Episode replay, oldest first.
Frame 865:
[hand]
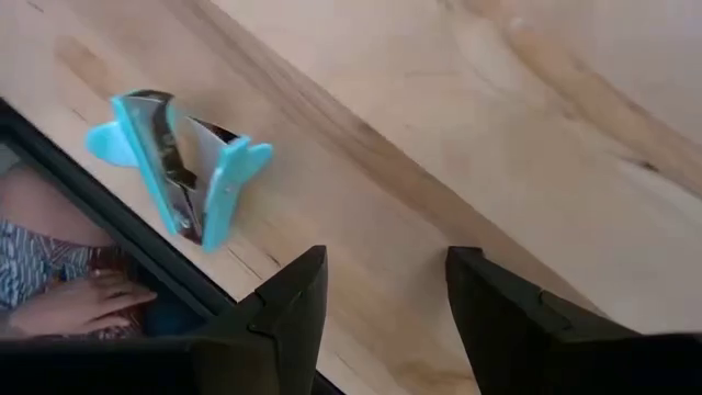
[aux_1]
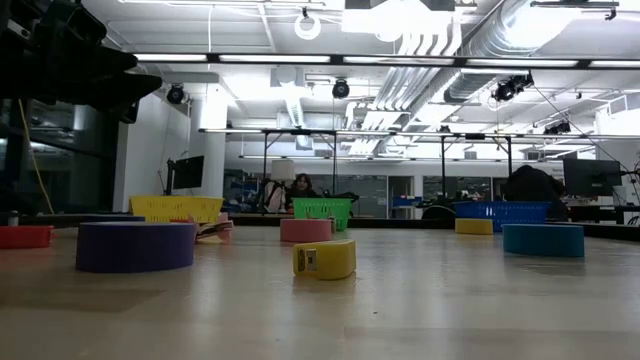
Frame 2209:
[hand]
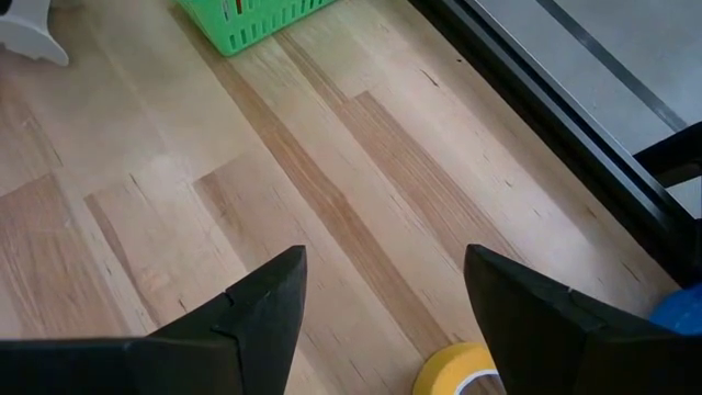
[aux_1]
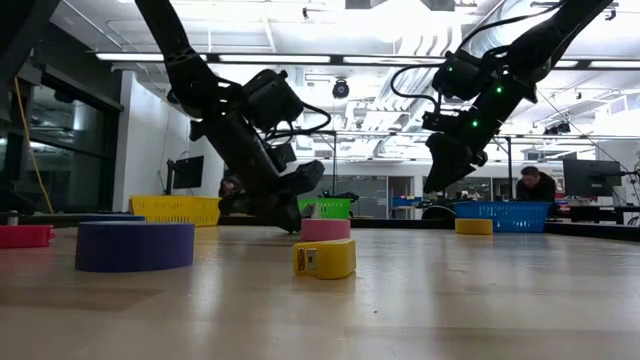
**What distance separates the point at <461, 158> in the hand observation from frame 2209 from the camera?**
Around 0.208m.

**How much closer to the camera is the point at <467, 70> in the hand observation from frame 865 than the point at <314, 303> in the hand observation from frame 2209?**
0.077m.

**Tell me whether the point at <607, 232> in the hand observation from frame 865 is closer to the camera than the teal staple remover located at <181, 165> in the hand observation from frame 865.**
Yes.

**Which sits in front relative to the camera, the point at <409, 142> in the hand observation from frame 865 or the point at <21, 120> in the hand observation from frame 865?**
The point at <409, 142> in the hand observation from frame 865.

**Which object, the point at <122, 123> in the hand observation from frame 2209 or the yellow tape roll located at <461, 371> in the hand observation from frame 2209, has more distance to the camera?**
The point at <122, 123> in the hand observation from frame 2209.

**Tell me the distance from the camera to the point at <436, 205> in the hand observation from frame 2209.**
Around 0.196m.

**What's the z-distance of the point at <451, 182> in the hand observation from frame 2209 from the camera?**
Around 0.202m.

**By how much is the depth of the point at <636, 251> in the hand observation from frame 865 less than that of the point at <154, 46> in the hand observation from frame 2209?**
0.114m.

